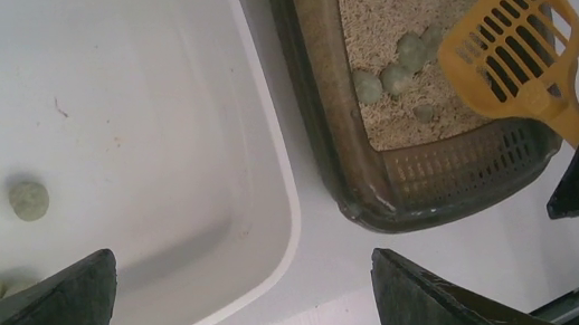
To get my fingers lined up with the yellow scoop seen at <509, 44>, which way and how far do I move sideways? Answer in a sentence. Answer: To line the gripper up with the yellow scoop seen at <509, 44>, it needs to move 21.5 centimeters to the right.
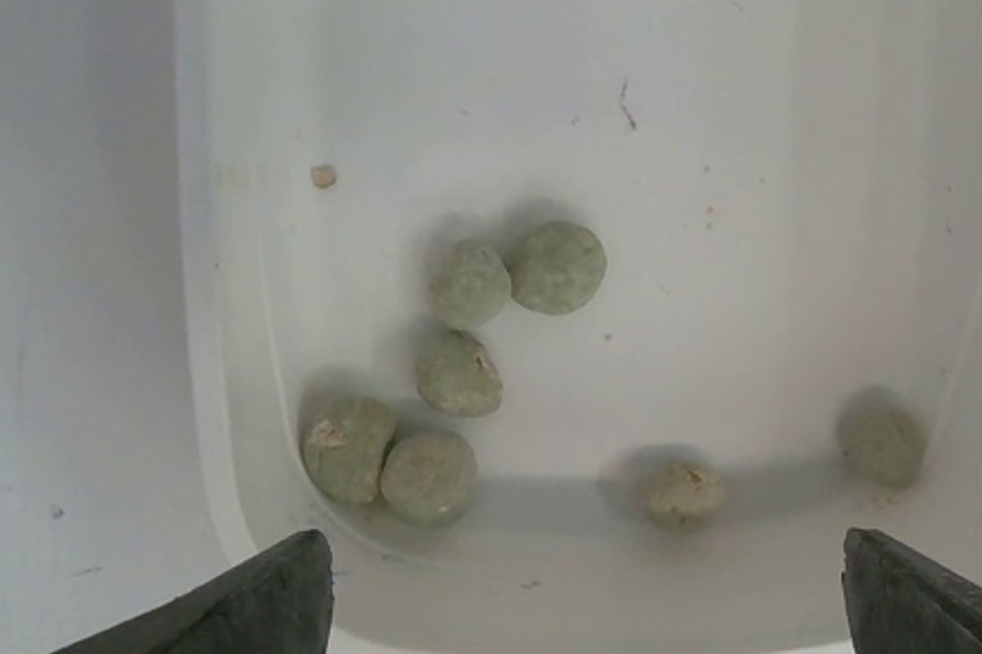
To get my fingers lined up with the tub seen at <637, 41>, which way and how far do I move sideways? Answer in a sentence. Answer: To line the gripper up with the tub seen at <637, 41>, it needs to move 1.8 centimeters to the right.
